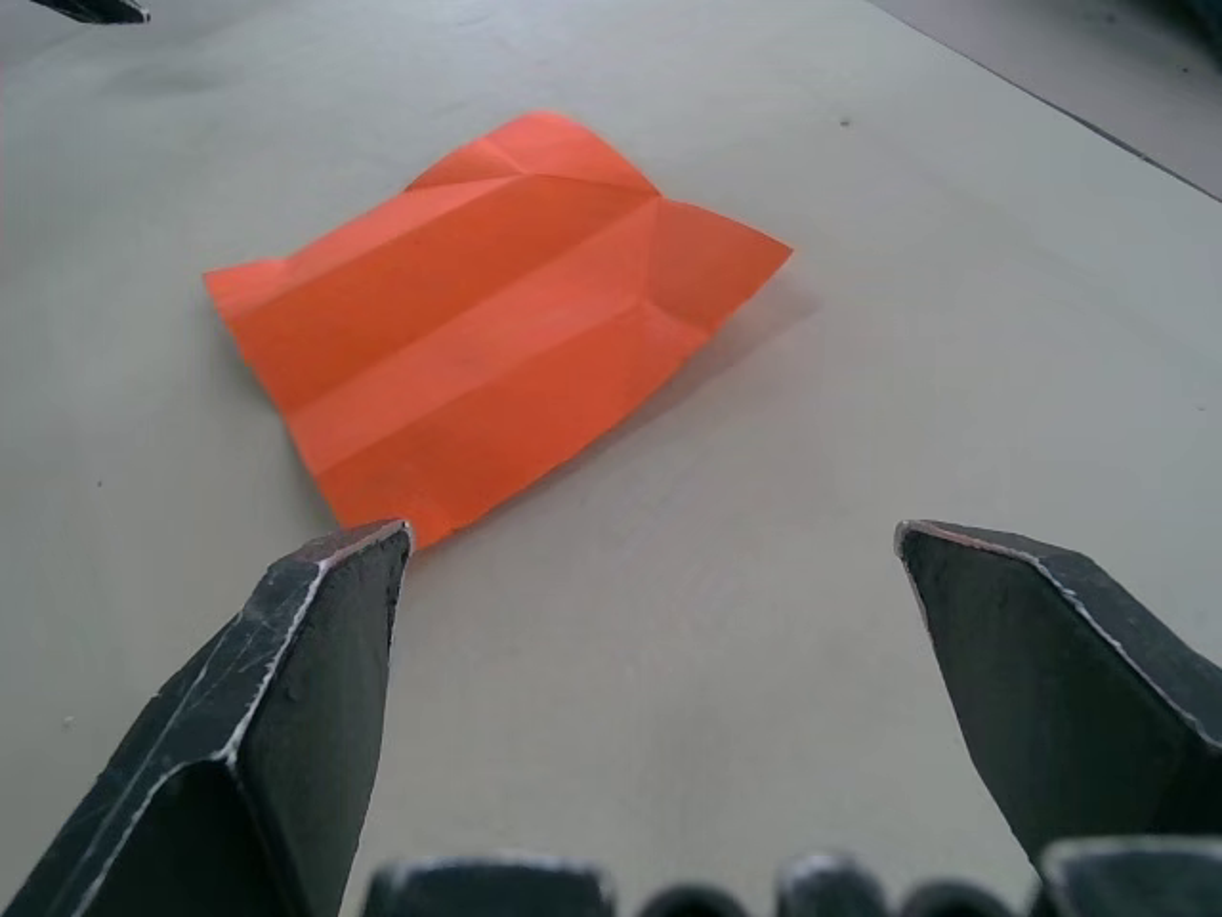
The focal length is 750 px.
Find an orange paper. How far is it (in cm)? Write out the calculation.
Location: (472, 329)
Edge pixels: (289, 427), (680, 203)
Apparent size = √((680 - 289)² + (427 - 203)²) = 451 px
Physical size ≈ 13.5 cm
Distance = focal length × physical size / apparent size = 750 × 13.5 / 451 = 22.5 cm
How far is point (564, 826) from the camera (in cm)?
14.3
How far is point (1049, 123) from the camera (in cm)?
24.6
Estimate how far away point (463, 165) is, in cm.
25.7
